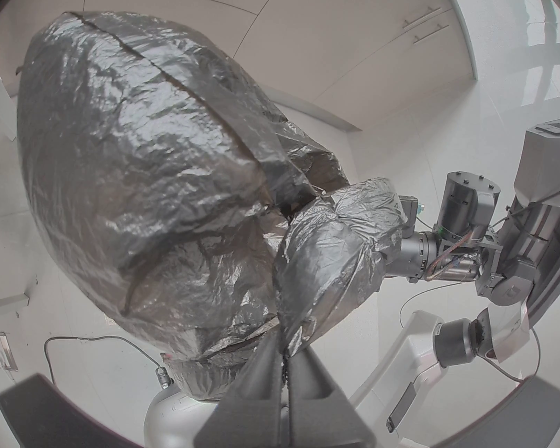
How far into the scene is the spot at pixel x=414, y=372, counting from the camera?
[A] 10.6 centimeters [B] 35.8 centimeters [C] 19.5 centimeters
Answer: C
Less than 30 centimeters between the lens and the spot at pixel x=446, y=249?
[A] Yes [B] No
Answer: A
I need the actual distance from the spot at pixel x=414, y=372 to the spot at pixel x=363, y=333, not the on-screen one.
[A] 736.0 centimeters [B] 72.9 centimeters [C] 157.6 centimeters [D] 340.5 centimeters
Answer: B
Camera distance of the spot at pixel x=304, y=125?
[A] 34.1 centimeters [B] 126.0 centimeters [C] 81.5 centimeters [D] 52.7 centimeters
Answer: C
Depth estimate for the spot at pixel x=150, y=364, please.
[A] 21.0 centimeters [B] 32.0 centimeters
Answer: B
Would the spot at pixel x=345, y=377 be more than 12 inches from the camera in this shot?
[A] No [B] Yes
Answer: B
